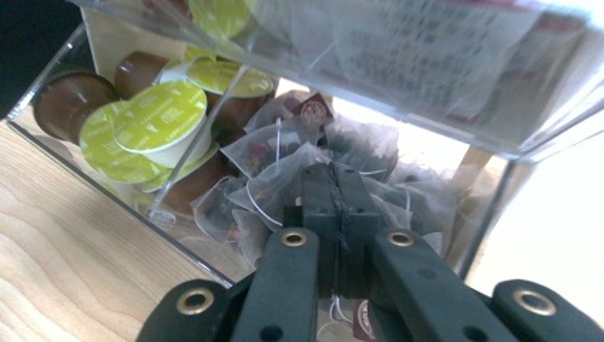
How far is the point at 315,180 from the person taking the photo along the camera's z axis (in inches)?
4.24

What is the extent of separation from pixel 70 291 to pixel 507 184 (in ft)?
0.81

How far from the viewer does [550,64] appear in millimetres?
70

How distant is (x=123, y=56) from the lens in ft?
0.73

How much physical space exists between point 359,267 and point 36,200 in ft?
0.92

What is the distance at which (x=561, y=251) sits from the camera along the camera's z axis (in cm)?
21.9

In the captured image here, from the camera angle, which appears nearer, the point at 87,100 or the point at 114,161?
the point at 114,161

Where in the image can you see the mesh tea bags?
(285, 167)

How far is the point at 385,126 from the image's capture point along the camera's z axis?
0.17m

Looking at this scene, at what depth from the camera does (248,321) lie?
4.8 cm

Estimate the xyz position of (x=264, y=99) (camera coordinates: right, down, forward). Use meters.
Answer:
(-0.022, -0.043, 0.186)

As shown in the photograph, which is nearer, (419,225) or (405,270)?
(405,270)

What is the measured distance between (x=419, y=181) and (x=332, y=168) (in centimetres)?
7.5

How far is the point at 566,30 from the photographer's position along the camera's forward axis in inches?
2.49

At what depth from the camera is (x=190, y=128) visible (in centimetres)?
15.9

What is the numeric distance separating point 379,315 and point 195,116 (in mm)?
134

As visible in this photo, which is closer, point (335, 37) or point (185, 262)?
point (335, 37)

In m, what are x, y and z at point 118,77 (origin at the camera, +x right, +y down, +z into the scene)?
(-0.128, -0.065, 0.216)
